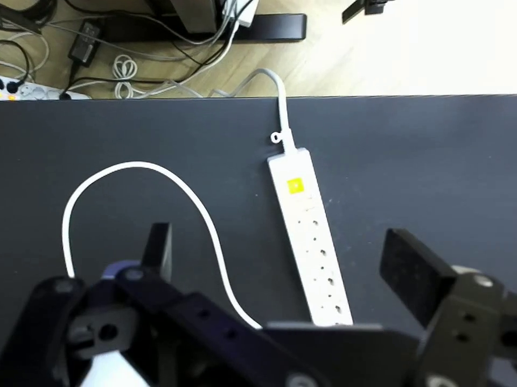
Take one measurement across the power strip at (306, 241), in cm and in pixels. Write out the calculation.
True span ~ 5.2 cm
Edges: (291, 245), (330, 235)
Span in pixels = sqrt((330 - 291)**2 + (245 - 235)**2) = 40 px
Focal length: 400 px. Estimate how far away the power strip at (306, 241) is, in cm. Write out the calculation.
Distance from the camera = focal length * true span / span in pixels = 400 * 5.2 / 40 = 52.0 cm
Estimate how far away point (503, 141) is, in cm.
50.2
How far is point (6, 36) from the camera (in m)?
1.263
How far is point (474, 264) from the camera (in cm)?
53.9
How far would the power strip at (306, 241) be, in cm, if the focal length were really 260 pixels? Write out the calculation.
Distance from the camera = focal length * true span / span in pixels = 260 * 5.2 / 40 = 33.8 cm
